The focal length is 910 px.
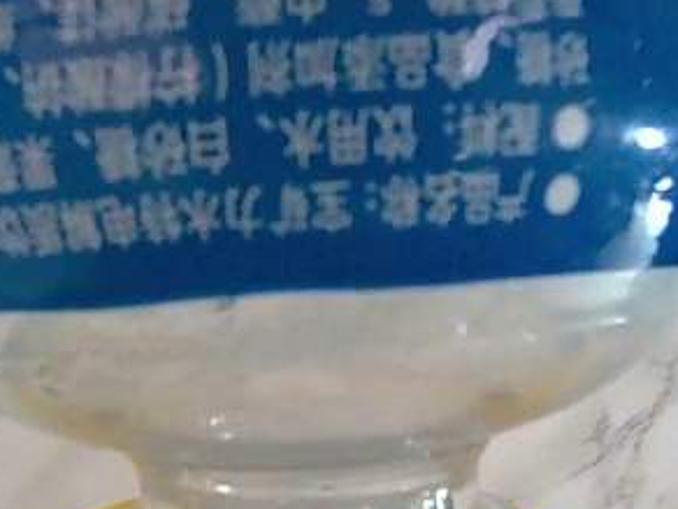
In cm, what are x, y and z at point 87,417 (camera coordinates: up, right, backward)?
(-1.2, -1.9, -6.6)

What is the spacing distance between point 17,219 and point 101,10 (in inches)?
0.58

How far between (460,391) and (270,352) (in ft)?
0.047

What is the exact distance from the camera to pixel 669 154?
6.5 centimetres

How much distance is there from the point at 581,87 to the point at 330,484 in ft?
0.108

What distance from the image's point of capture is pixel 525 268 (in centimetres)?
6.1

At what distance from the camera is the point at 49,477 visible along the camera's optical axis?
0.356m

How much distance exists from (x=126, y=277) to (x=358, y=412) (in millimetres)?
18

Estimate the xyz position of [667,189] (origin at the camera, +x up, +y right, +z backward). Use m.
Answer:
(0.005, 0.023, -0.066)

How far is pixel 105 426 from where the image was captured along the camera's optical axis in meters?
0.067

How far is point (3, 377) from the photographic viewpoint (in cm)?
6.6

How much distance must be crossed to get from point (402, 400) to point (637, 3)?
1.24 inches

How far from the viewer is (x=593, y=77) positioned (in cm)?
6.1

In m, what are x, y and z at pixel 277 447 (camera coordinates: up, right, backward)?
(-0.014, -0.004, -0.065)

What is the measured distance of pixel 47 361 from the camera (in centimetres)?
6.3

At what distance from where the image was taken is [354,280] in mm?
59

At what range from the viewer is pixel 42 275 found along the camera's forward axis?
6.0 centimetres

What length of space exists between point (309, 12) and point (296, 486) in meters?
0.033
